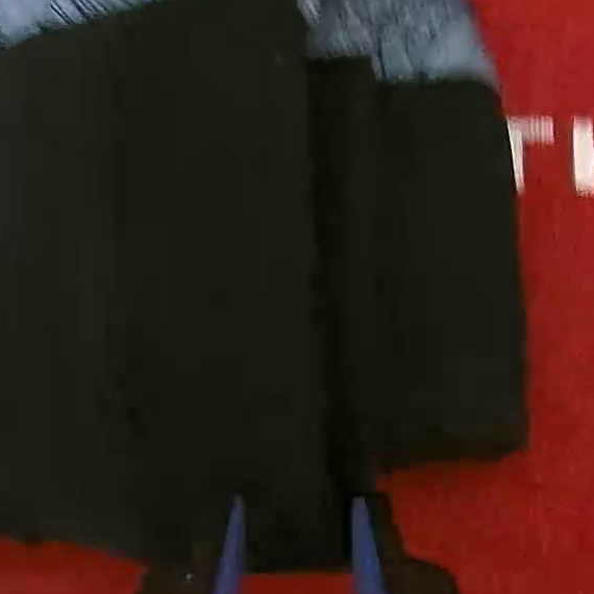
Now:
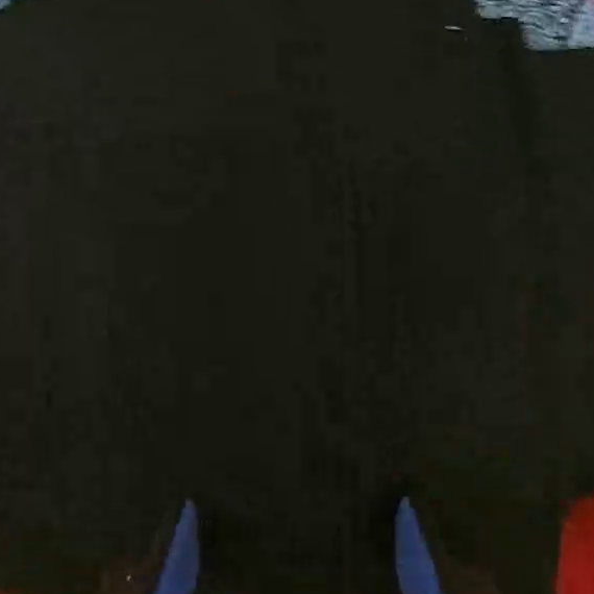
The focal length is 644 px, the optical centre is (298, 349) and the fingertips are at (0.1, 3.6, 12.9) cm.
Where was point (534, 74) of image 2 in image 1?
[382, 103]
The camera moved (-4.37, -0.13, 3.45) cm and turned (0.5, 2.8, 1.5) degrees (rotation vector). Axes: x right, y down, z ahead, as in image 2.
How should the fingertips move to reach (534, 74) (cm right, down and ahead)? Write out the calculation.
In image 1: (382, 103)
Lens distortion: too large to triangulate
Estimated depth ≈ 14.0 cm
Right of the camera ≈ 5.8 cm
Down from the camera ≈ -6.7 cm
Offset = (right, down, depth) − fingertips = (5.8, -6.7, 14.0) − (0.1, 3.6, 12.9) = (5.7, -10.3, 1.1) cm
Would closing now pinch that exact spot? no
